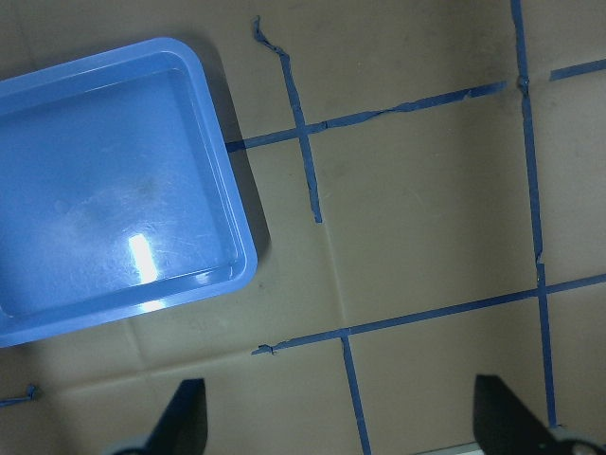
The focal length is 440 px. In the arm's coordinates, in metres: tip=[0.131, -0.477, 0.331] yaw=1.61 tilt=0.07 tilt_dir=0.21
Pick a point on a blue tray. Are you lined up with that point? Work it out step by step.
Blue tray: pixel (123, 220)
Where the gripper would land: (312, 225)
Error right in the picture ≈ -0.208 m
Error up in the picture ≈ 0.011 m
Picture right, in the arm's axes = (cos(yaw), sin(yaw)) = (cos(1.61), sin(1.61)) = (-0.039, 0.999)
Picture up, in the arm's axes = (-sin(yaw), cos(yaw)) = (-0.999, -0.039)
Move = error right × picture right + error up × picture up = -0.208 × (-0.039, 0.999) + 0.011 × (-0.999, -0.039) = (-0.003, -0.208) m
New position = tip + move = (0.131, -0.477) + (-0.003, -0.208) = (0.128, -0.685) m
Distance to move = √((-0.003)² + (-0.208)²) = 0.208 m
Lined up (within 0.02 m)? 0.208 ≥ 0.02, so no
